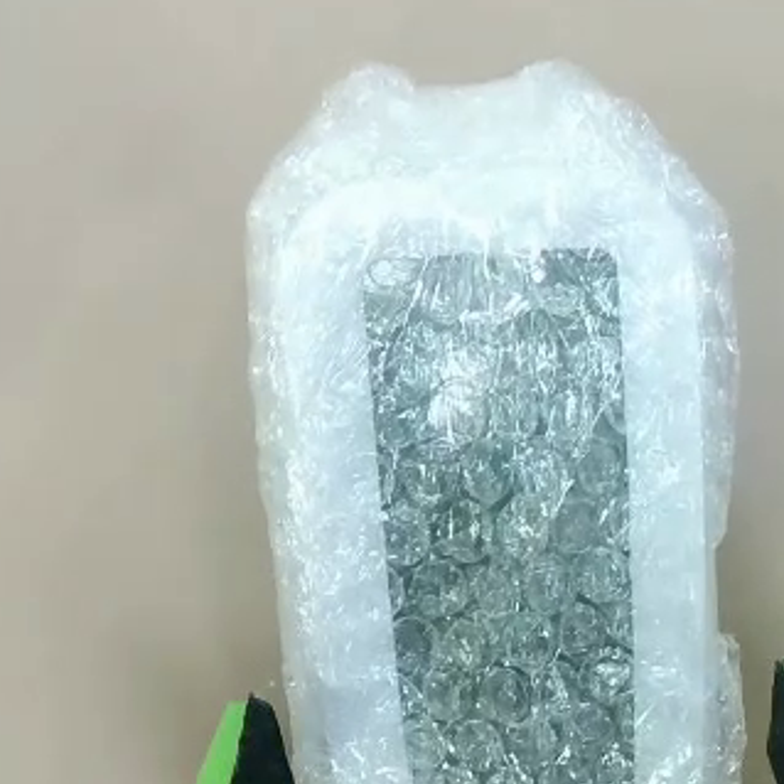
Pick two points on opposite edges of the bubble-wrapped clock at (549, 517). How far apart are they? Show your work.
Physical size ≈ 7.7 cm
Opposite edges: (270, 525), (725, 512)
Apparent size = √((725 - 270)² + (525 - 512)²) = 455 px
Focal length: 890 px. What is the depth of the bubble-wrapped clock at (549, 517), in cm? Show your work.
Distance from the camera = focal length × physical size / apparent size = 890 × 7.7 / 455 = 15.1 cm
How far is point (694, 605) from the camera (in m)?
0.149
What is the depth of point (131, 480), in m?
0.188
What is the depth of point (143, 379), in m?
0.185
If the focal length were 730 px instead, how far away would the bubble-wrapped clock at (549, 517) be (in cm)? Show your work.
Distance from the camera = focal length × physical size / apparent size = 730 × 7.7 / 455 = 12.4 cm
